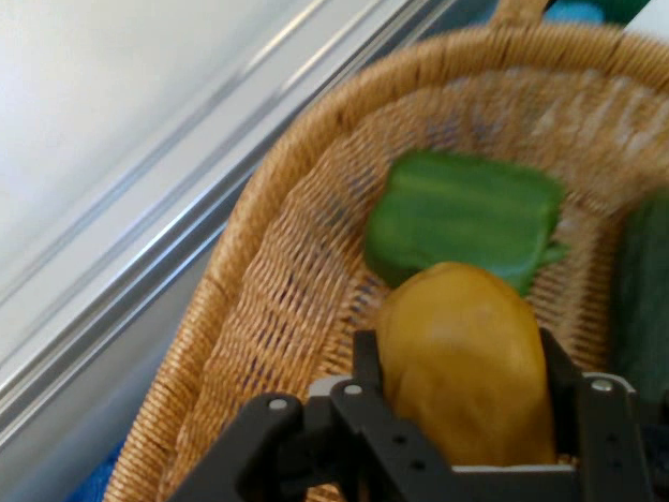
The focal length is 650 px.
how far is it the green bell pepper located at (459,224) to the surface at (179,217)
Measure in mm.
191 millimetres

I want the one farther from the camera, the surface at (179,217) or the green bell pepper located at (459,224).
the surface at (179,217)

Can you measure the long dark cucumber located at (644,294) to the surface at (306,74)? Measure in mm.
247 millimetres

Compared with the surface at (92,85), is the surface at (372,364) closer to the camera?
yes

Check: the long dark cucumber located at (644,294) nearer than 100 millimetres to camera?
no

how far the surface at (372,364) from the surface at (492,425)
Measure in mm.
31 millimetres

